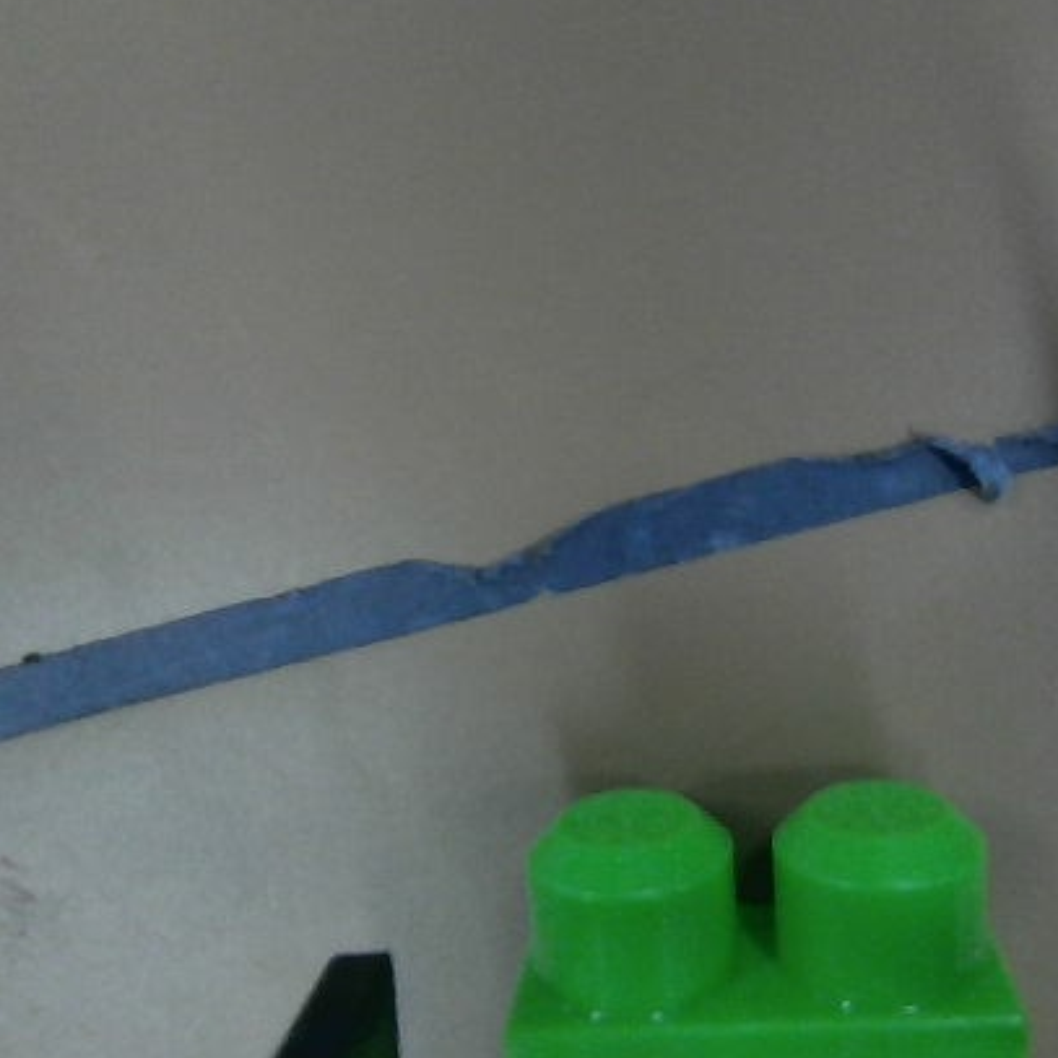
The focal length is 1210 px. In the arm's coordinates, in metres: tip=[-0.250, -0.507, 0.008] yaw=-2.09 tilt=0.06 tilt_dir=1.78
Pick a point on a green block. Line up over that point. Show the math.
Green block: at (838, 1022)
Where the gripper would land: (757, 975)
Gap right in the picture ≈ 0.010 m
Gap up in the picture ≈ 0.003 m
Picture right, in the arm's axes = (cos(yaw), sin(yaw)) = (cos(-2.09), sin(-2.09)) = (-0.496, -0.868)
Picture up, in the arm's axes = (-sin(yaw), cos(yaw)) = (0.868, -0.496)
Move = gap right × picture right + gap up × picture up = 0.010 × (-0.496, -0.868) + 0.003 × (0.868, -0.496) = (-0.002, -0.010) m
Target = tip + move = (-0.250, -0.507) + (-0.002, -0.010) = (-0.252, -0.517) m
Distance to move = √((-0.002)² + (-0.010)²) = 0.010 m
Lined up to begin with (within 0.02 m)? 0.010 < 0.02, so yes
